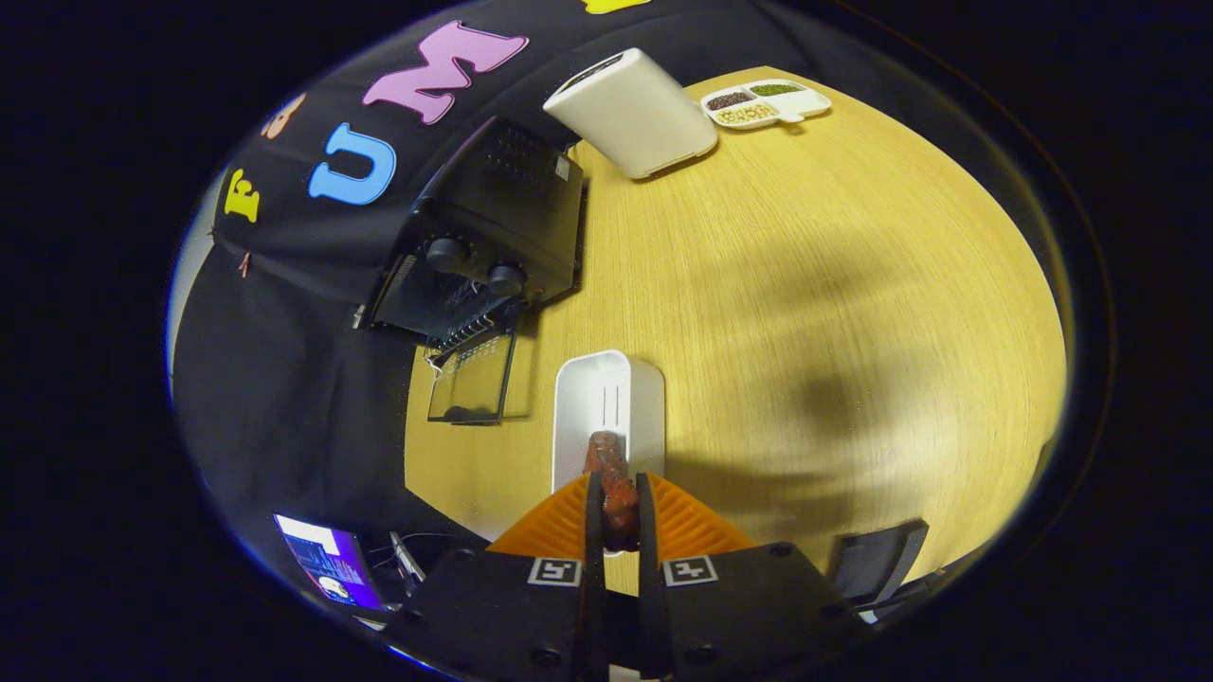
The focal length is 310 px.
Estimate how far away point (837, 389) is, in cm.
15.2
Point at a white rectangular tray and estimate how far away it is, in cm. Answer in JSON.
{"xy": [637, 398], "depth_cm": 19.6}
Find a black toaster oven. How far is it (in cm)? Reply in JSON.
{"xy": [502, 227], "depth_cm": 24.9}
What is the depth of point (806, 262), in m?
0.181
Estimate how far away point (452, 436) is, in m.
0.479
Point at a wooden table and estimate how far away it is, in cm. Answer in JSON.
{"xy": [834, 284], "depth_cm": 16.4}
